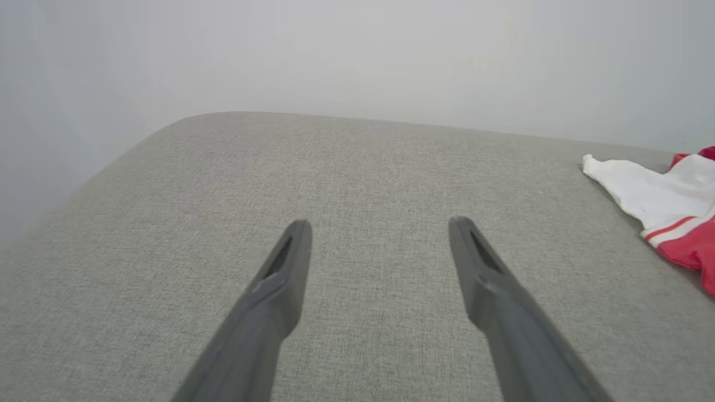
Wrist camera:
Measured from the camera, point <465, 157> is 36.6cm away.
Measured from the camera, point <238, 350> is 6.7cm away.
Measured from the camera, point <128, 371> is 20.0cm away.
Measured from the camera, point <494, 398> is 18.3cm away.
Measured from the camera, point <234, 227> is 28.4cm away.
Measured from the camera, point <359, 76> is 55.9cm away.
